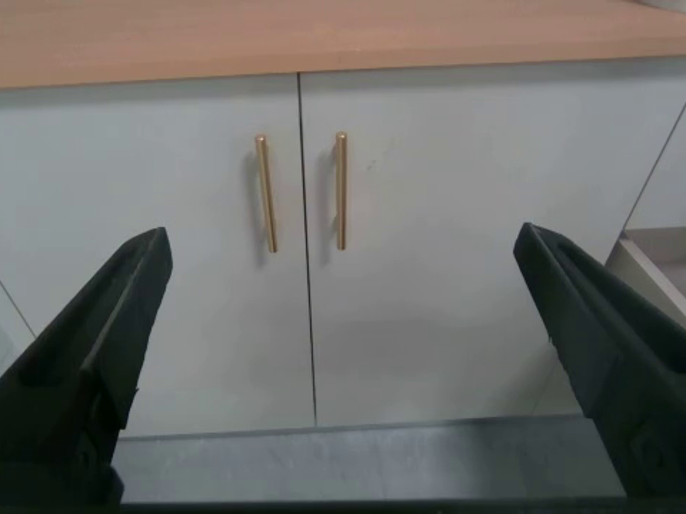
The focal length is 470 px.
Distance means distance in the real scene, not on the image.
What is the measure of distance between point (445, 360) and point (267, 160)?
0.483 metres

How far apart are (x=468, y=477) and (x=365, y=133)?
2.529 ft

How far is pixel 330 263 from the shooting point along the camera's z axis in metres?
0.606

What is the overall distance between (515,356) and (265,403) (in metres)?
0.439

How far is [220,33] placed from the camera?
46.7 cm

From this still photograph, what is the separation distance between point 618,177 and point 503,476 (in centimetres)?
66.1

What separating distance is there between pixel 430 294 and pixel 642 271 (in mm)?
270

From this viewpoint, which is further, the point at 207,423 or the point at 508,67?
the point at 207,423

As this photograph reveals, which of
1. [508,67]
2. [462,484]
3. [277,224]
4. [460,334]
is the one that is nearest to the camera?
[508,67]

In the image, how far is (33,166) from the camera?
460 mm

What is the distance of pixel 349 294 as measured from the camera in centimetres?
65.0

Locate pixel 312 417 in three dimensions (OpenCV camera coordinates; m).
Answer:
(-0.061, 0.305, 0.873)

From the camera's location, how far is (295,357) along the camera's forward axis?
73.6cm

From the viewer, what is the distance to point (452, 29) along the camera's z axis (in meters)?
0.475

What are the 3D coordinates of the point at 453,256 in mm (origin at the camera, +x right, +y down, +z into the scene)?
(143, -1, 620)

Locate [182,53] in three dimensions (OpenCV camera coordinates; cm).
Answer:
(-14.8, -18.7, 41.6)

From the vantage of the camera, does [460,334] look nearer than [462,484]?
Yes

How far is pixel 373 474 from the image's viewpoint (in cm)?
94.3

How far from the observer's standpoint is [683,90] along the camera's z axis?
1.645 ft

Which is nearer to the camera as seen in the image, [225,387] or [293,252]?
[293,252]

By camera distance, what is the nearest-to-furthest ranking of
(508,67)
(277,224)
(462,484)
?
1. (508,67)
2. (277,224)
3. (462,484)

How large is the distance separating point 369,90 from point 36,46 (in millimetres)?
335

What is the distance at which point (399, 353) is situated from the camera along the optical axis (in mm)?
758
